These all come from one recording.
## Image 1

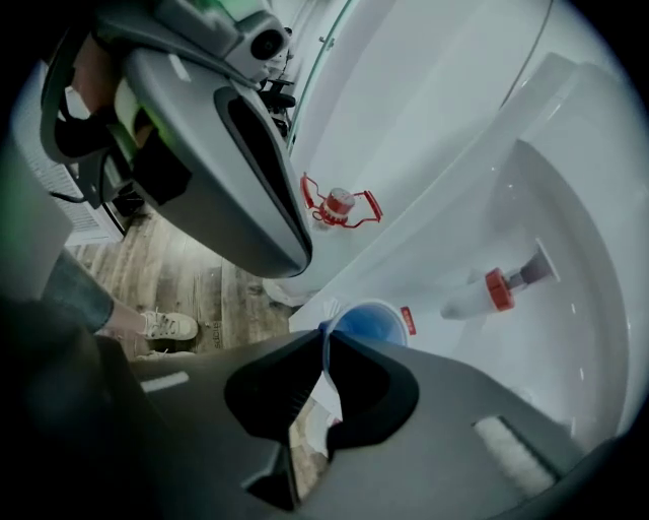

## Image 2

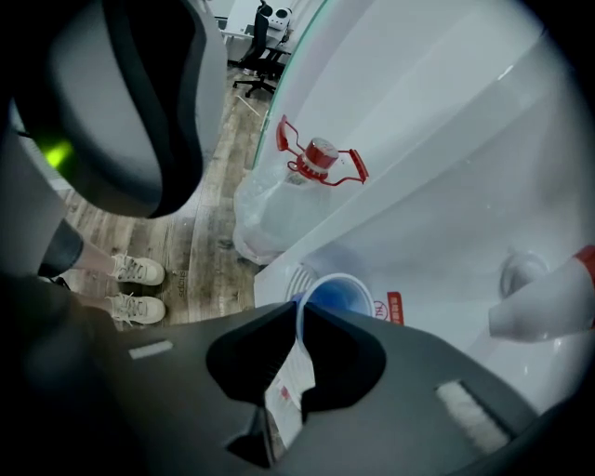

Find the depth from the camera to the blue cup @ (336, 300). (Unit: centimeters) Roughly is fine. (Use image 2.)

Estimated at 13 cm.

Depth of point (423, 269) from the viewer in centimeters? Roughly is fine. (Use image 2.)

The camera is 8 cm from point (423, 269).

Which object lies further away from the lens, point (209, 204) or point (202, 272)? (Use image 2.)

Point (209, 204) is more distant.

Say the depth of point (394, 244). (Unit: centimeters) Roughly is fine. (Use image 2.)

Around 10 cm.

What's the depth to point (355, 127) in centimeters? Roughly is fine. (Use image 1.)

40 cm or so.

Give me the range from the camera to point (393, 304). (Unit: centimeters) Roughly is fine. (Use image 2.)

9 cm or so.

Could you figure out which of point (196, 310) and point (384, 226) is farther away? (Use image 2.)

Point (196, 310) is farther.

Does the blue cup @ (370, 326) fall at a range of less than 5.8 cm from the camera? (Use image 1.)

No

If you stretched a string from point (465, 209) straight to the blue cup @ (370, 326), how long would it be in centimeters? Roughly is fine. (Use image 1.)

About 13 cm apart.

